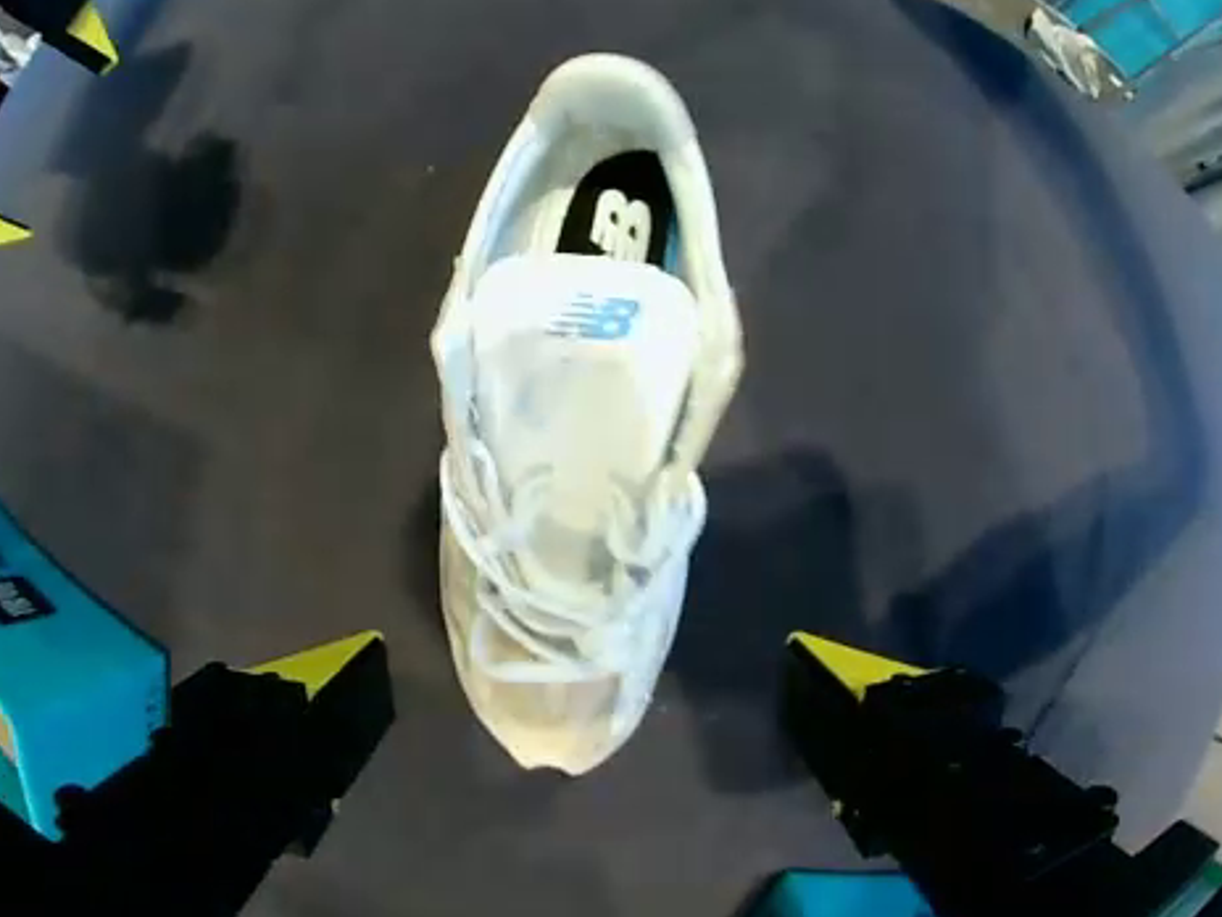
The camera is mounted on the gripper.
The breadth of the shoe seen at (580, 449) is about 9 cm.
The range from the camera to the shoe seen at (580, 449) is 17 cm.
